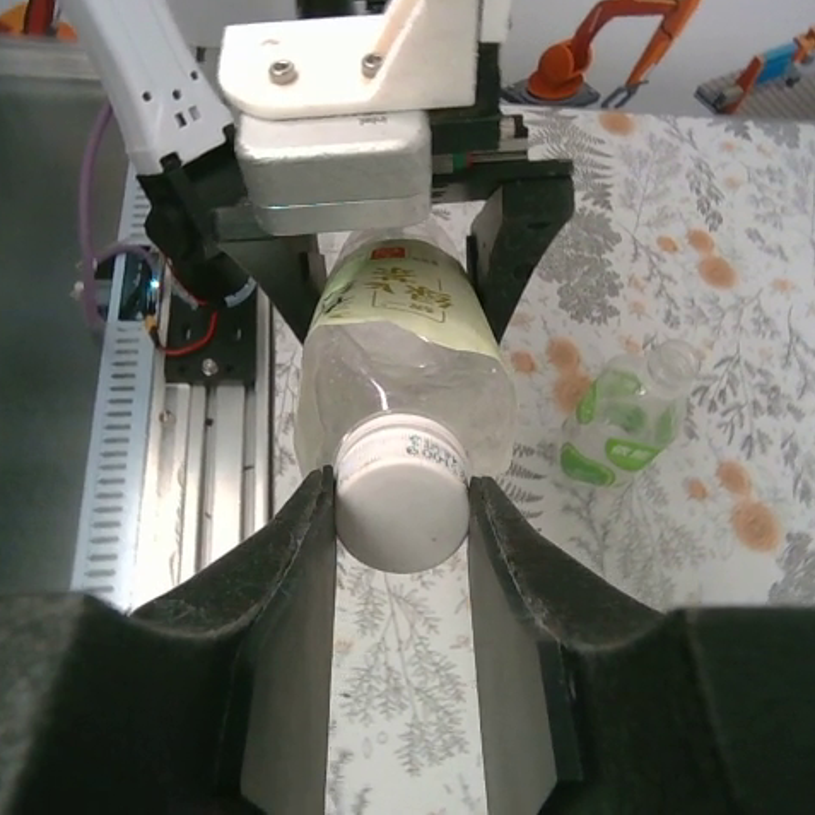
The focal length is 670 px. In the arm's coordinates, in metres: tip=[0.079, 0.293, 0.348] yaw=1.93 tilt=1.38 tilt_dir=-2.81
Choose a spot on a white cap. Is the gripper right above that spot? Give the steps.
White cap: at (402, 480)
Spot straight below the gripper: (407, 488)
Offset right in the picture ≈ -0.002 m
Offset up in the picture ≈ -0.003 m
Picture right, in the arm's axes = (cos(yaw), sin(yaw)) = (cos(1.93), sin(1.93)) = (-0.352, 0.936)
Picture up, in the arm's axes = (-sin(yaw), cos(yaw)) = (-0.936, -0.352)
Move = offset right × picture right + offset up × picture up = -0.002 × (-0.352, 0.936) + (-0.003) × (-0.936, -0.352) = (0.004, -0.001) m
Goal = tip + move = (0.079, 0.293) + (0.004, -0.001) = (0.083, 0.292) m
Length of the move = √(0.004² + (-0.001)²) = 0.004 m
Lined up (within 0.02 m)? 0.004 < 0.02, so yes
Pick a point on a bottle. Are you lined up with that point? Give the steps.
Bottle: at (405, 400)
Spot straight below the gripper: (407, 488)
Offset right in the picture ≈ 0.000 m
Offset up in the picture ≈ 0.026 m
Picture right, in the arm's axes = (cos(yaw), sin(yaw)) = (cos(1.93), sin(1.93)) = (-0.352, 0.936)
Picture up, in the arm's axes = (-sin(yaw), cos(yaw)) = (-0.936, -0.352)
Move = offset right × picture right + offset up × picture up = 0.000 × (-0.352, 0.936) + 0.026 × (-0.936, -0.352) = (-0.024, -0.009) m
Goal = tip + move = (0.079, 0.293) + (-0.024, -0.009) = (0.055, 0.284) m
Length of the move = √((-0.024)² + (-0.009)²) = 0.026 m
Lined up (within 0.02 m)? 0.026 ≥ 0.02, so no
